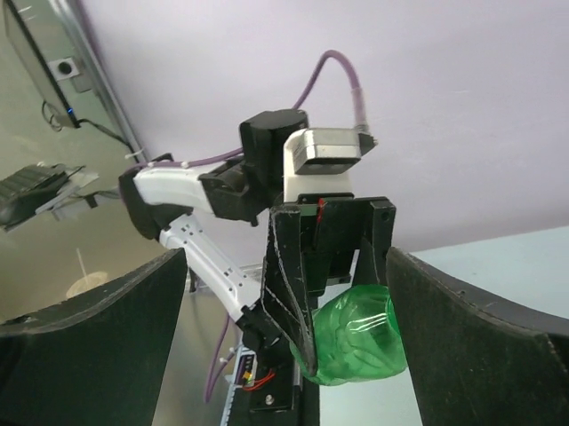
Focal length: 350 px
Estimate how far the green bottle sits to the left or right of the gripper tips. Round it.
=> Right by 4 centimetres
